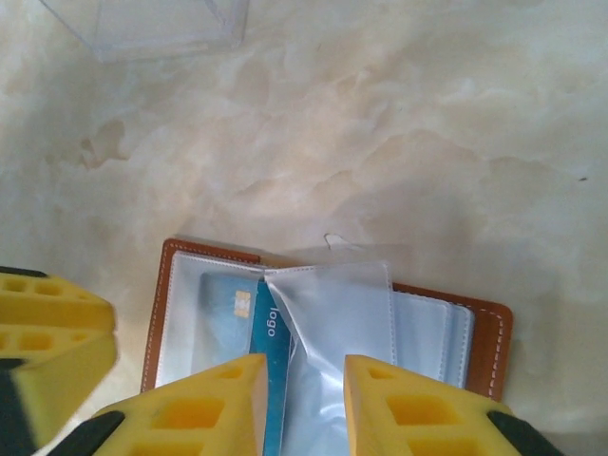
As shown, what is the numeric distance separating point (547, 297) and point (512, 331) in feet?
0.05

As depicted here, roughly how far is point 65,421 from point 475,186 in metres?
0.17

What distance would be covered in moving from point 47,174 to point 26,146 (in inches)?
1.35

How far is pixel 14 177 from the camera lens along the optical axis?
262 mm

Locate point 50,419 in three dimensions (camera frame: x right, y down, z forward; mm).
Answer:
(-87, 65, 127)

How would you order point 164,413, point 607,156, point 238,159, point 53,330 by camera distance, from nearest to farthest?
point 164,413 → point 607,156 → point 53,330 → point 238,159

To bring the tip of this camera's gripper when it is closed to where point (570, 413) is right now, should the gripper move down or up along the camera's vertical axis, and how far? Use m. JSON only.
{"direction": "down", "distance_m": 0.024}

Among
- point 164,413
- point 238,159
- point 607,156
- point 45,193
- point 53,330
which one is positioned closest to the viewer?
point 164,413

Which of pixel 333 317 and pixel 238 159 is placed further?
pixel 238 159

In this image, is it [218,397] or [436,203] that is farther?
[436,203]

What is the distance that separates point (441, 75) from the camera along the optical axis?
143mm

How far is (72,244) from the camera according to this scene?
23.1 centimetres

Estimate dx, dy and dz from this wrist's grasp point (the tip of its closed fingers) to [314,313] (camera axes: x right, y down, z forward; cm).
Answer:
(0.4, -0.4, 5.2)

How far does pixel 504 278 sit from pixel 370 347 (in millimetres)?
53

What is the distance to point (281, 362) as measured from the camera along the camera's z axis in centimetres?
15.0

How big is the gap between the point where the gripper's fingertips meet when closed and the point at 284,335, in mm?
58

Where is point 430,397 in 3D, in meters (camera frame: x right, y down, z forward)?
(0.024, 0.031, 0.070)

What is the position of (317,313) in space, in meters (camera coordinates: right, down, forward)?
(0.005, 0.032, 0.144)

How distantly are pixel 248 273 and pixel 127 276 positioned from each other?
0.08m

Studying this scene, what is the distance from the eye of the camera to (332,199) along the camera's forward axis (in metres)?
0.16

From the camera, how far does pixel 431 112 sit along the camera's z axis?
143 mm

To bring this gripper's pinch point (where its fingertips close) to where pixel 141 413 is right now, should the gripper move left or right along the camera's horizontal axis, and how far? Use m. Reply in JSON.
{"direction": "left", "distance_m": 0.028}

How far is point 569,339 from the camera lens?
0.397 ft

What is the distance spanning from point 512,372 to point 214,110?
0.565ft

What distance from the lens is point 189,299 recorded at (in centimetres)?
18.0

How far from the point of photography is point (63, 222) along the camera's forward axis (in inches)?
9.30
